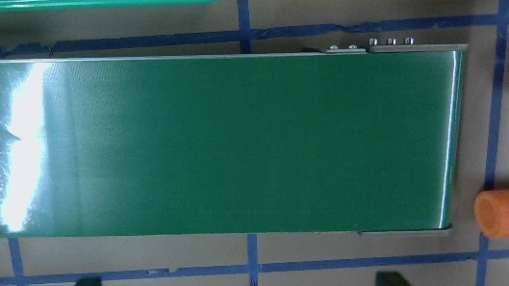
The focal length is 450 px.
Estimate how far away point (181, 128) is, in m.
0.36
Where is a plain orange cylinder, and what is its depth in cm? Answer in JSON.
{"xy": [491, 202], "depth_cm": 42.2}
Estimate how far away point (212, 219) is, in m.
0.38
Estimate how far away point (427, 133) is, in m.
0.36
